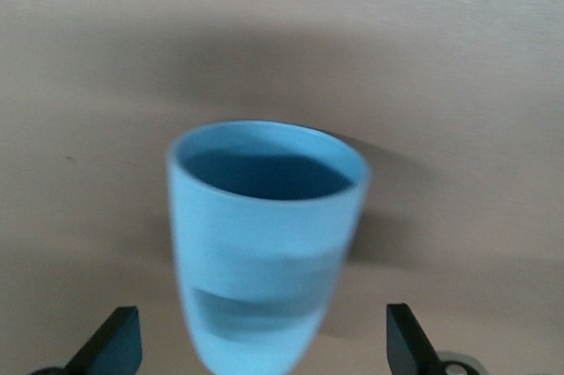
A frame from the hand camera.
how far to strafe and how far to raise or lower to aim at the cup seen at <281, 274>
Roughly is fine.
right 1 cm, then up 2 cm
